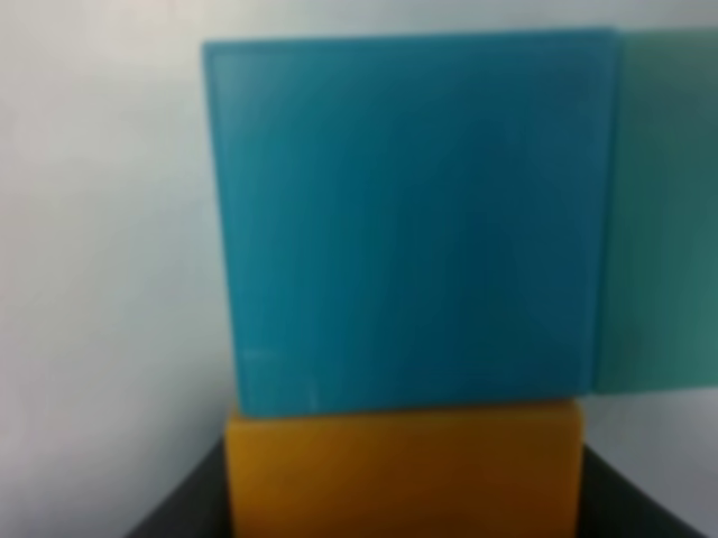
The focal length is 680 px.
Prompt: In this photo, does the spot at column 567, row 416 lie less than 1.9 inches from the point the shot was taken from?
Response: No.

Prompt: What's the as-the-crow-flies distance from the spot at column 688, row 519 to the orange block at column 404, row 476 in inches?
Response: 3.0 inches.

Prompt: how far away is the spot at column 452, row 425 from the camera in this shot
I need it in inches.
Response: 3.4 inches.

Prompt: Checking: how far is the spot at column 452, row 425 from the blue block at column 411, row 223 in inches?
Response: 1.1 inches.

